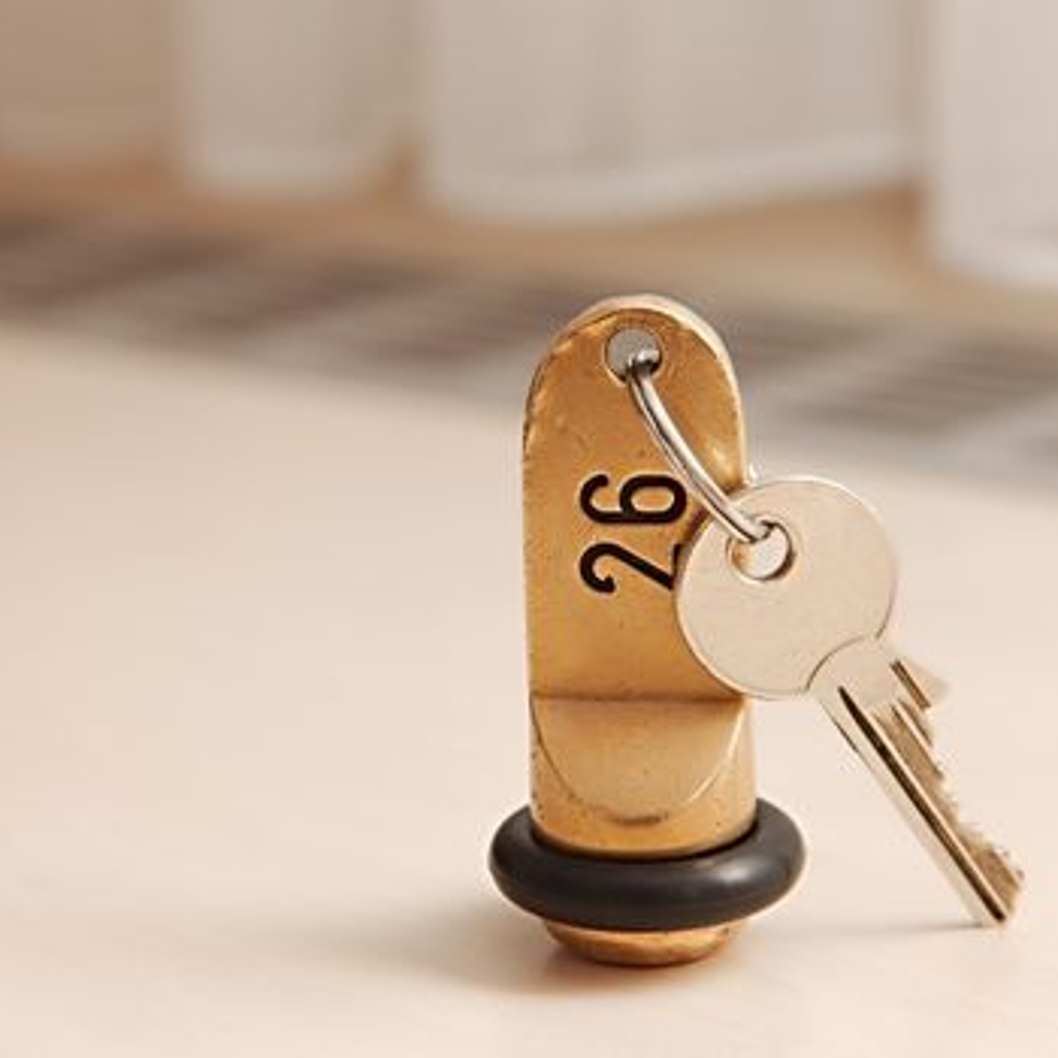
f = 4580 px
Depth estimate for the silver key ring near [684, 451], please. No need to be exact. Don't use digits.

fifty-six centimetres

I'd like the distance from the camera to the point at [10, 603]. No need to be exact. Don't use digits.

seventy-six centimetres

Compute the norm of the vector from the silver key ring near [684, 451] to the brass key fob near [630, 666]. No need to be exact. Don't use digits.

three centimetres

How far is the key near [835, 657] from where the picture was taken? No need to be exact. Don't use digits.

fifty-seven centimetres

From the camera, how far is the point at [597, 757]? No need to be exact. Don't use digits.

fifty-seven centimetres

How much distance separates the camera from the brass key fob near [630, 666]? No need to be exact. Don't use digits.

fifty-seven centimetres

